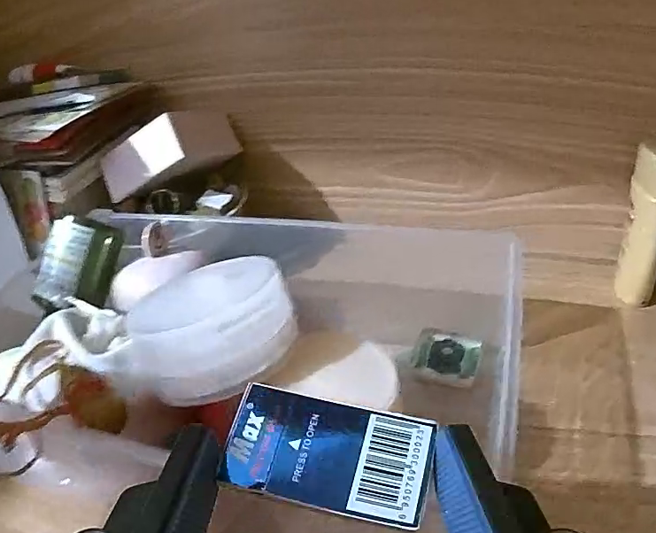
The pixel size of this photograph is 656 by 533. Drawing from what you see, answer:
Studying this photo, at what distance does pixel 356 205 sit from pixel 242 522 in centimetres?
26.0

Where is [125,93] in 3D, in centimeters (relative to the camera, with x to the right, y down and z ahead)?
(-14.6, -12.7, 36.6)

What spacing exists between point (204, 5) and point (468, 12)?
0.179 m

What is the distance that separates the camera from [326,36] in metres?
0.337

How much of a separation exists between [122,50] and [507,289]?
33.4 centimetres

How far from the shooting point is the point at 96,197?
1.197 ft

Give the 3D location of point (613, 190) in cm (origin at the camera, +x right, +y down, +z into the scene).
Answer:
(18.9, -5.3, 32.7)

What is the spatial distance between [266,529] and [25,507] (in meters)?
0.147

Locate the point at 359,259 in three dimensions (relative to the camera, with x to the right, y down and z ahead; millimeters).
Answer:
(17, -4, 286)

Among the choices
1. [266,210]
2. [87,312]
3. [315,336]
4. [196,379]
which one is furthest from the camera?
[266,210]

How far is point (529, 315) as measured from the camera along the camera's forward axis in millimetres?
320

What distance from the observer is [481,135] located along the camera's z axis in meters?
0.341

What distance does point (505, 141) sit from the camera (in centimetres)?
33.8

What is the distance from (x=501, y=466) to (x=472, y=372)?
12.3 centimetres

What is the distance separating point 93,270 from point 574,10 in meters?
0.310

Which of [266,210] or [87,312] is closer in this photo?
[87,312]

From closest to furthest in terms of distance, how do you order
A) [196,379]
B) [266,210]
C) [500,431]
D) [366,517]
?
[366,517], [500,431], [196,379], [266,210]

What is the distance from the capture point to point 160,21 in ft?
1.189

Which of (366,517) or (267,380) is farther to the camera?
(267,380)

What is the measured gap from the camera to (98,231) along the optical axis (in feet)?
0.880

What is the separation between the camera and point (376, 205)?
39.1cm

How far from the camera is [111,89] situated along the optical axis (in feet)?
1.145

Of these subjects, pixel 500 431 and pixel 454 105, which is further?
pixel 454 105
